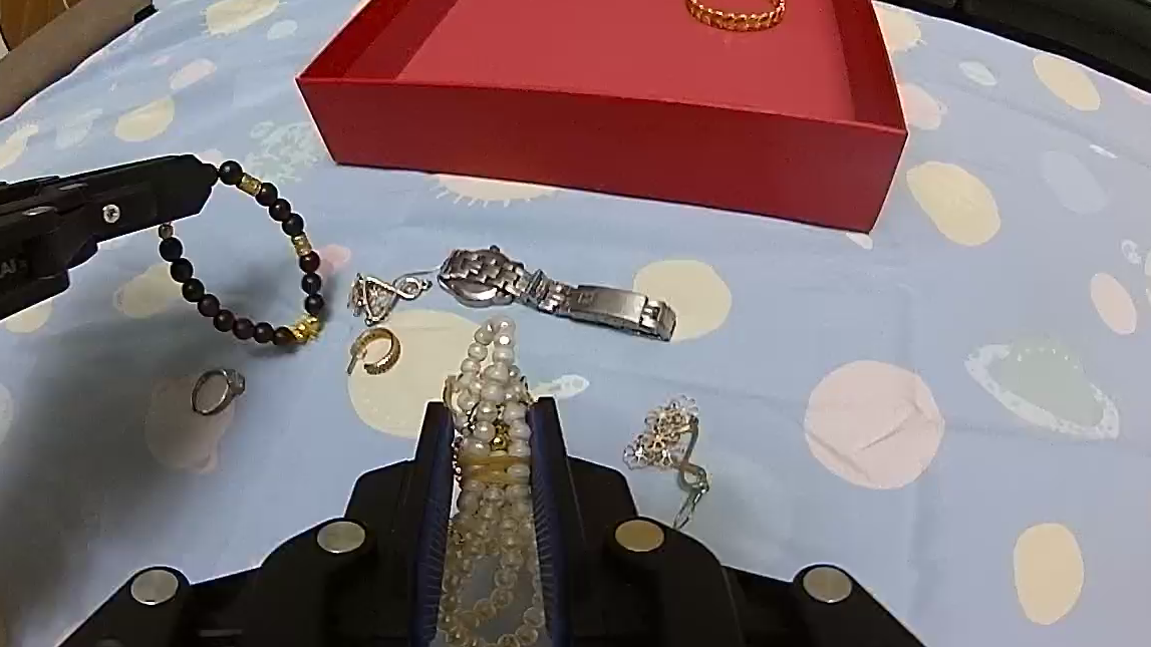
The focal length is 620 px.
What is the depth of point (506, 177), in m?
0.252
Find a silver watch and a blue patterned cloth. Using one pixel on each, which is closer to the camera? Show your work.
Silver watch: pixel (479, 279), depth ≈ 22.1 cm
Blue patterned cloth: pixel (969, 333), depth ≈ 16.8 cm
Comparison: 16.8 < 22.1
Closer: blue patterned cloth
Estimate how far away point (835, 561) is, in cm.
13.7
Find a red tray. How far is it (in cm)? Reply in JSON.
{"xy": [769, 93], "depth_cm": 26.3}
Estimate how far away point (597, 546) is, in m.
0.076
